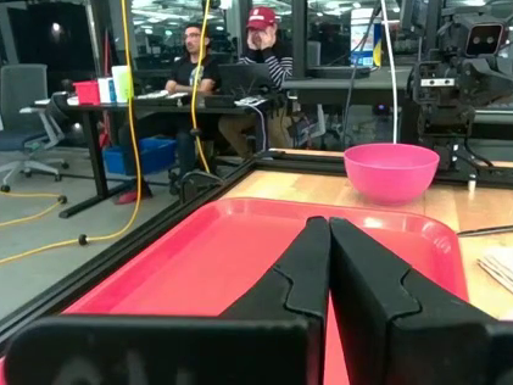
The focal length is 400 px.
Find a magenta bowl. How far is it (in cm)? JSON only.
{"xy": [390, 169], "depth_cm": 58.5}
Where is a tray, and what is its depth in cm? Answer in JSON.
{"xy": [193, 273], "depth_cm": 46.5}
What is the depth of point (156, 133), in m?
2.750
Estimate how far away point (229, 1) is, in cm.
364.9
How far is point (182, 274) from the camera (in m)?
0.462
